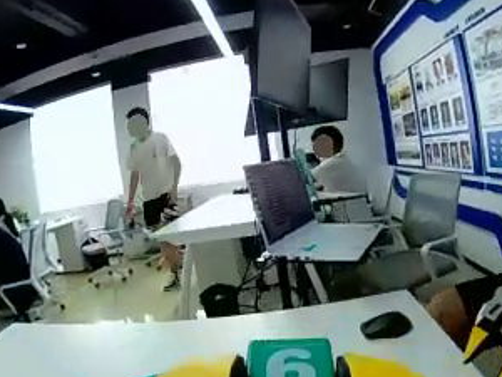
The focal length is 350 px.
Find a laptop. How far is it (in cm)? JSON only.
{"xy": [293, 235], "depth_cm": 103.4}
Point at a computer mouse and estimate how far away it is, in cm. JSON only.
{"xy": [389, 324], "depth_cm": 62.3}
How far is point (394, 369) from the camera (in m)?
0.093
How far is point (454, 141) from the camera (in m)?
2.601
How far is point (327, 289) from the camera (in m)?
2.080
